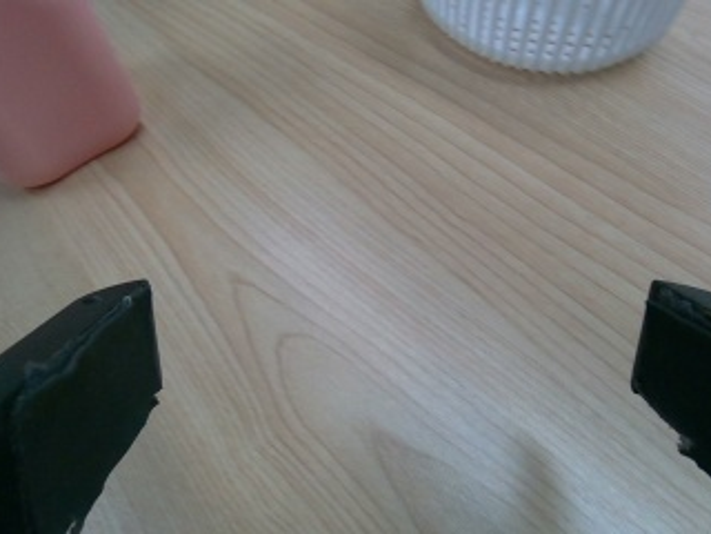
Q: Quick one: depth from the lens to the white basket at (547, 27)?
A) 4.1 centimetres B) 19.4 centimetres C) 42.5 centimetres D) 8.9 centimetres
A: B
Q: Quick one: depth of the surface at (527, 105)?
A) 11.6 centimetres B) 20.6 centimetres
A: B
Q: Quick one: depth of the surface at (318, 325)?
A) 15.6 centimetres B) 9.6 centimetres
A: A
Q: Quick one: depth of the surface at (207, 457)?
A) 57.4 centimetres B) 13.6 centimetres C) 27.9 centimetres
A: B
